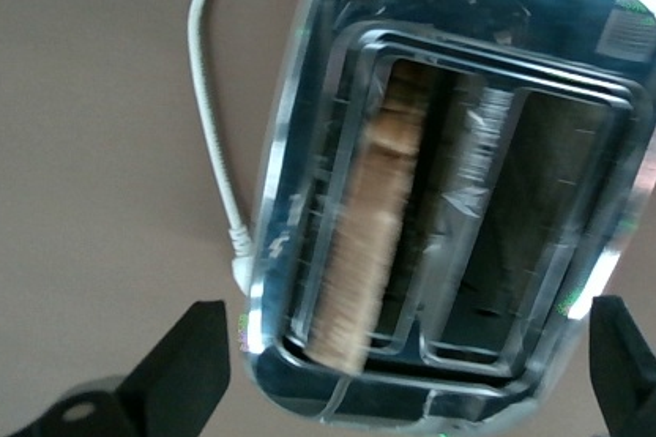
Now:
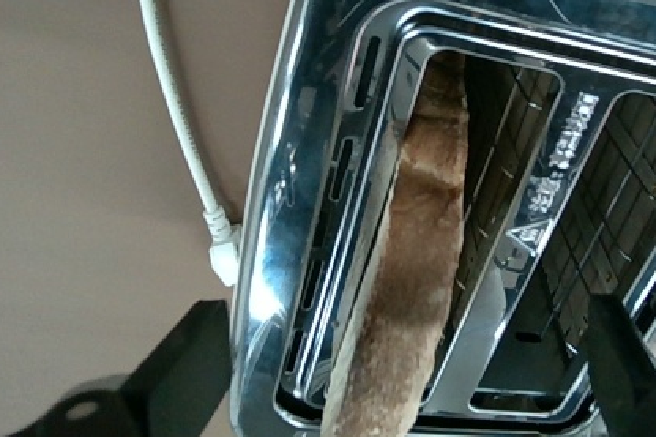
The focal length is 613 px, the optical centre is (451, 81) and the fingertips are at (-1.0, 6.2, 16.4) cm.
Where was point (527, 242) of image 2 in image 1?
[468, 206]
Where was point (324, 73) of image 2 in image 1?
[316, 74]
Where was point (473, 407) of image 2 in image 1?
[435, 357]
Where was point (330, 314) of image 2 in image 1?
[322, 266]
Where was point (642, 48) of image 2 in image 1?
[539, 58]
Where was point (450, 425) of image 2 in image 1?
[416, 373]
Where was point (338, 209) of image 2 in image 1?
[326, 178]
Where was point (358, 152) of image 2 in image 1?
[343, 135]
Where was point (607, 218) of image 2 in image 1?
[542, 204]
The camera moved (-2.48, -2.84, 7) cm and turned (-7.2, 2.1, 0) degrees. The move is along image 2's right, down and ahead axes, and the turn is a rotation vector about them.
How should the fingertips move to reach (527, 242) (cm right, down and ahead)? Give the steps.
Match in image 1: (468, 206)
Lens distortion: small
With the camera's turn undone = (468, 206) rotated by (7.2, -2.1, 0) degrees = (445, 127)
Shift in y = 127 - 242 = -115 px
Pixels from centre = 127 - 81 = 46 px
Depth = (focal length · move down - pixels from centre · move ahead) / shift = (613 · (-2.84) - 46 · 7) / (-115) = (-1740.92 - 322) / (-115) = -2062.92 / (-115) = 17.9 cm
Right of the camera = (x - centre x) · depth / focal length = (527 - 451) · 17.9 / 613 = 2.2 cm
Down from the camera = (y - centre y) · depth / focal length = (242 - 81) · 17.9 / 613 = 4.7 cm
Offset = (right, down, depth) - fingertips = (2.2, 4.7, 17.9) - (-1.0, 6.2, 16.4) = (3.2, -1.5, 1.5) cm
Between the fingers? no
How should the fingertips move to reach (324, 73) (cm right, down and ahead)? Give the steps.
Match in image 1: (316, 74)
Lens distortion: small
With the camera's turn undone = (316, 74) rotated by (7.2, -2.1, 0) degrees = (291, -4)
Shift in y = -4 - 73 = -77 px
Pixels from centre = -4 - 81 = -85 px
Depth = (focal length · move down - pixels from centre · move ahead) / shift = (613 · (-2.84) - (-85) · 7) / (-77) = (-1740.92 - (-595)) / (-77) = -1145.92 / (-77) = 14.9 cm
Right of the camera = (x - centre x) · depth / focal length = (324 - 451) · 14.9 / 613 = -3.1 cm
Down from the camera = (y - centre y) · depth / focal length = (73 - 81) · 14.9 / 613 = -0.2 cm
Offset = (right, down, depth) - fingertips = (-3.1, -0.2, 14.9) - (-1.0, 6.2, 16.4) = (-2.1, -6.4, -1.5) cm
Between the fingers? no
